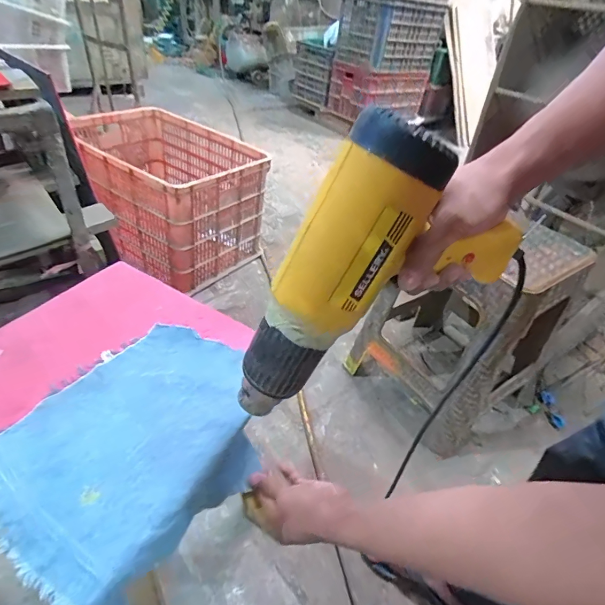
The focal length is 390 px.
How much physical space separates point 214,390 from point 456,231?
0.923 feet

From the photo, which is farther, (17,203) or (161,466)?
(17,203)

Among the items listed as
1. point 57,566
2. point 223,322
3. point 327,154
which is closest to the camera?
point 57,566

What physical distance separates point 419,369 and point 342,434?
0.371 m

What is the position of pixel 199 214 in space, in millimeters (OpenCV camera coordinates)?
(-303, -259, 1141)

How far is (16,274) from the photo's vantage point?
3.871ft

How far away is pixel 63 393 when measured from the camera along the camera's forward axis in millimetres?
383

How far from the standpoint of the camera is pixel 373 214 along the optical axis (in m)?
0.232

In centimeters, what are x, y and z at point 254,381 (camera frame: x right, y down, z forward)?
(-3.7, 6.1, 30.1)

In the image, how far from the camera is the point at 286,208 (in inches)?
73.75

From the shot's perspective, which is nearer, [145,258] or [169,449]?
[169,449]

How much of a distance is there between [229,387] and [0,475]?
20.0cm

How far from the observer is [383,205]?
230mm

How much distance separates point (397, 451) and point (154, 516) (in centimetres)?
69.6

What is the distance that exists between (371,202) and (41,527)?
33.8 cm

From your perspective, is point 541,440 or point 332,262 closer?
point 332,262

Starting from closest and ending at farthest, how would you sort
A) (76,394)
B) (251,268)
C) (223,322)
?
(76,394), (223,322), (251,268)

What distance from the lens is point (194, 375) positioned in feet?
1.370

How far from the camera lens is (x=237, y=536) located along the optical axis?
748 millimetres

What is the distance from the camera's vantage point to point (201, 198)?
111.1 centimetres

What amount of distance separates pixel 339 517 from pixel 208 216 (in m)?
0.990

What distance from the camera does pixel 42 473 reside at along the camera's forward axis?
12.76 inches

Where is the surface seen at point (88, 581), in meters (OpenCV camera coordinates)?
(-0.151, 0.197, 0.274)
